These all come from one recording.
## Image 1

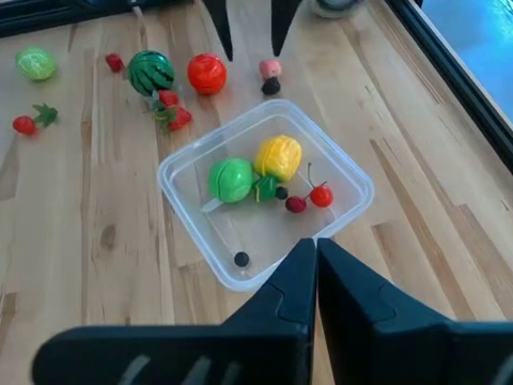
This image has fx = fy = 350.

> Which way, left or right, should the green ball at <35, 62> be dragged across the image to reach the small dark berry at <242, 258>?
right
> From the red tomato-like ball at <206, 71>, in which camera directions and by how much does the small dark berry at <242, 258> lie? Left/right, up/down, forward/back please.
right 0.061m / down 0.236m / back 0.106m
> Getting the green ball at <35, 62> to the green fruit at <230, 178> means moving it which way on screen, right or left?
right
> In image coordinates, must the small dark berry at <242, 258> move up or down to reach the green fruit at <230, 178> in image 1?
up
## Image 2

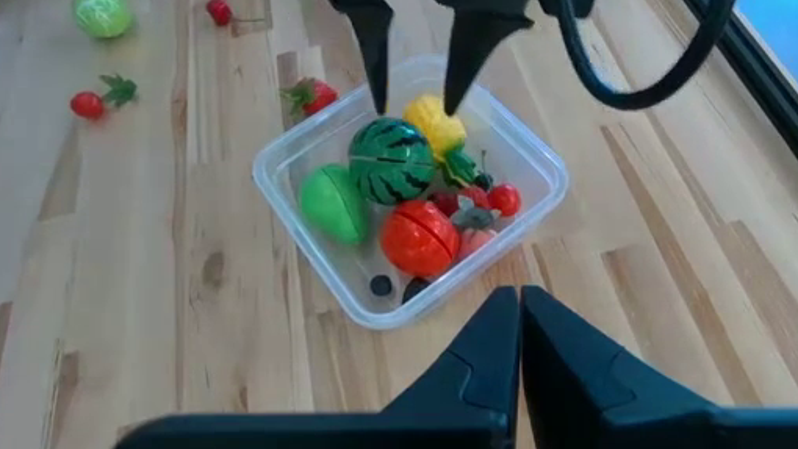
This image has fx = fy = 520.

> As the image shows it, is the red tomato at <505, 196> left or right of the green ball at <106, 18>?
right
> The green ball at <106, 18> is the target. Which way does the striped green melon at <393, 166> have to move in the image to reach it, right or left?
left
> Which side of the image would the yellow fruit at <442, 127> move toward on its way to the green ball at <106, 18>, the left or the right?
left
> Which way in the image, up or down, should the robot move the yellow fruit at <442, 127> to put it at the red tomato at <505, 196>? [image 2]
down
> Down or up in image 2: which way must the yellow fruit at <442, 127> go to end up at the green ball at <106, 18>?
up
